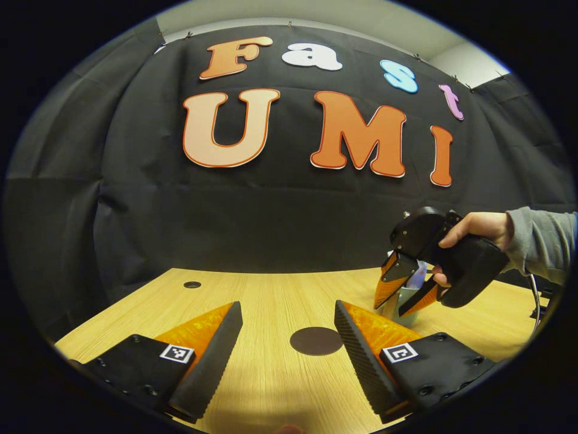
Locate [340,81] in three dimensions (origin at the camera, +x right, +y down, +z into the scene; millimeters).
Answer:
(193, -579, 531)

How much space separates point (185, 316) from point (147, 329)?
0.106m

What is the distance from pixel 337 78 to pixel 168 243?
0.933 metres

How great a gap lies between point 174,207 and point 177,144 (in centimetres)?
24.2

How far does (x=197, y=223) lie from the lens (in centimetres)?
58.8

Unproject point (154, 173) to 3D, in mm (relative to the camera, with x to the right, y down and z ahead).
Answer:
(-451, -167, 518)

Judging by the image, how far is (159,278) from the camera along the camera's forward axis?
0.498 m

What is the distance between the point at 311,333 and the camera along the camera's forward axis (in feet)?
1.051

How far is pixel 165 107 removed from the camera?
0.477 m

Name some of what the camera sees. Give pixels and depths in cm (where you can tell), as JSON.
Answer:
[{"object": "desktop", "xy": [263, 289], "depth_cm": 53.3}, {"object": "dark round coaster", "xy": [316, 340], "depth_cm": 29.5}, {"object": "grey sleeve", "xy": [543, 241]}, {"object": "cup", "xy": [407, 296]}]

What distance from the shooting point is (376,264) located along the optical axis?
0.704 metres

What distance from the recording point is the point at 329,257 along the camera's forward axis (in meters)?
0.669

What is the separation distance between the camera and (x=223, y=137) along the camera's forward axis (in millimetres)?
537

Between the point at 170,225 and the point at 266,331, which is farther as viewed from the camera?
the point at 170,225

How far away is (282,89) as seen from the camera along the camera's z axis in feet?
1.714

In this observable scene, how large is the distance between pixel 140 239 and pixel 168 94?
60.1 cm

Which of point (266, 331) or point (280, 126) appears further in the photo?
point (280, 126)
